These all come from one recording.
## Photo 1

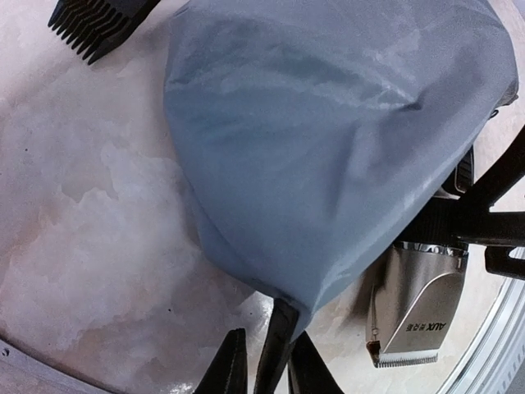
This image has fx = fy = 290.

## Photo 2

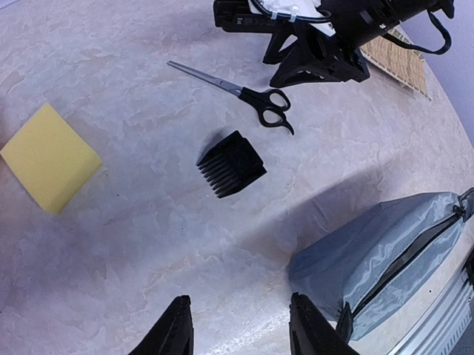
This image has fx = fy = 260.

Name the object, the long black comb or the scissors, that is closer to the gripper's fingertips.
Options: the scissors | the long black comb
the long black comb
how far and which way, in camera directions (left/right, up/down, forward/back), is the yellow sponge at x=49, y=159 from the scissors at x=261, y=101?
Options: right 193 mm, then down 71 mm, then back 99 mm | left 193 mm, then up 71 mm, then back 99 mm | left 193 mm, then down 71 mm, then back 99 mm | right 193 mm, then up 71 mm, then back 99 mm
left 193 mm, then down 71 mm, then back 99 mm
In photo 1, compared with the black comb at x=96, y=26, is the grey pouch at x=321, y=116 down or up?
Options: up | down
down
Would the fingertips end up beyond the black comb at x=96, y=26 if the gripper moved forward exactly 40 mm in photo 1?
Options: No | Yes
No
